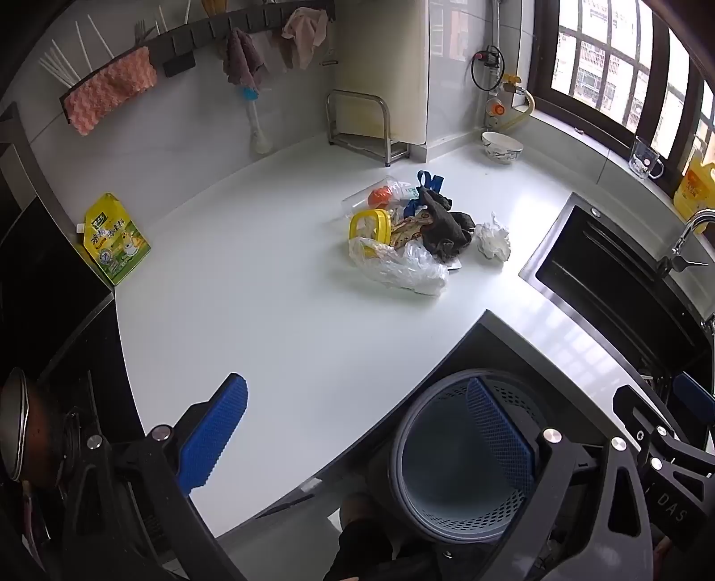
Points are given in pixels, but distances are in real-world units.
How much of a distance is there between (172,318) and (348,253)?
1.005ft

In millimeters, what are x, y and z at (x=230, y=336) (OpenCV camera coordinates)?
(-174, 51, 346)

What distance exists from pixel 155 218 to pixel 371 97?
541 millimetres

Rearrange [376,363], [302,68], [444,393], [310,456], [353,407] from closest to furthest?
1. [310,456]
2. [353,407]
3. [376,363]
4. [444,393]
5. [302,68]

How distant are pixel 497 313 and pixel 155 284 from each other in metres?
0.584

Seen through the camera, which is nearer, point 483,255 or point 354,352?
point 354,352

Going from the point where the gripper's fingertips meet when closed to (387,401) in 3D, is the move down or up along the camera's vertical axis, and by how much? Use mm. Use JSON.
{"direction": "down", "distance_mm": 78}

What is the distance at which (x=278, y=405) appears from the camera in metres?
0.291

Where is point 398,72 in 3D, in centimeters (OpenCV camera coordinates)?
(8.1, -45.0, 39.8)

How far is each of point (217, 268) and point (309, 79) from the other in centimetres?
50.1

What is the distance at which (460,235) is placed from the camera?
382 mm

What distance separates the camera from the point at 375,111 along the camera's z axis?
1.610 ft

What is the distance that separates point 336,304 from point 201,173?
455 mm

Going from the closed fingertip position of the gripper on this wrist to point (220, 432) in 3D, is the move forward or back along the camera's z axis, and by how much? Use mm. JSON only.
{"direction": "back", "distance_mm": 47}

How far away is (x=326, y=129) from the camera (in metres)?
0.640

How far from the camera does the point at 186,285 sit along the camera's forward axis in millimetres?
407

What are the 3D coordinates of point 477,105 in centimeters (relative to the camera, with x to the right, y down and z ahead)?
(34.7, -56.0, 58.7)

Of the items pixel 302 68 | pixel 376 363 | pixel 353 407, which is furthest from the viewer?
pixel 302 68

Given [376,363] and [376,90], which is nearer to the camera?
[376,363]

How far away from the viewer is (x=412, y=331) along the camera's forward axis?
1.108 ft

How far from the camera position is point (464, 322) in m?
0.340

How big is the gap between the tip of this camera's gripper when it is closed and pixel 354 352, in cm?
19.8

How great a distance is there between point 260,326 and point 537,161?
32.65 inches

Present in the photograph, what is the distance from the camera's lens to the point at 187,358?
0.328m

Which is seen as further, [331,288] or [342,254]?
[342,254]

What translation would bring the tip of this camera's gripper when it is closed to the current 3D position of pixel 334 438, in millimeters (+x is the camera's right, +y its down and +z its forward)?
(-24, 115, 137)

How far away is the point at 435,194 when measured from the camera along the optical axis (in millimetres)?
408
